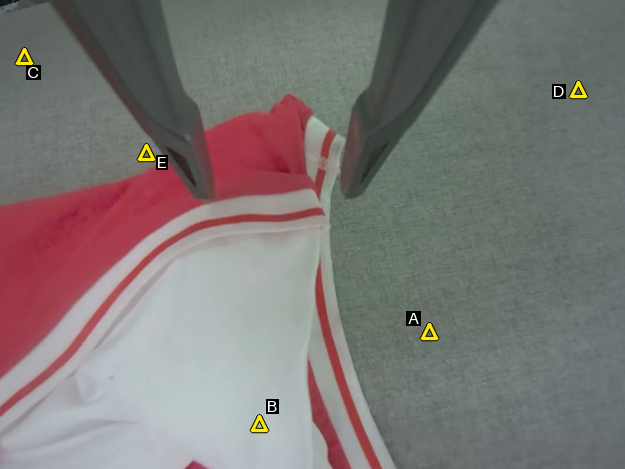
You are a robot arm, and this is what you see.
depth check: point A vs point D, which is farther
point D
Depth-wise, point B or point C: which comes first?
point B
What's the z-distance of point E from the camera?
147mm
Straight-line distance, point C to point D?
291mm
